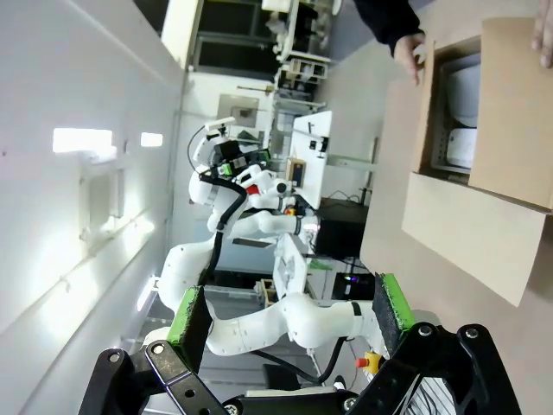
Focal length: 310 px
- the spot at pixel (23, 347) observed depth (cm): 122.2
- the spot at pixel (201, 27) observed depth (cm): 456.0
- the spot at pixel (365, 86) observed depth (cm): 289.9
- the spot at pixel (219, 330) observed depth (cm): 81.3
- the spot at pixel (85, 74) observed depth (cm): 166.1
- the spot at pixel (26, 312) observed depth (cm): 129.1
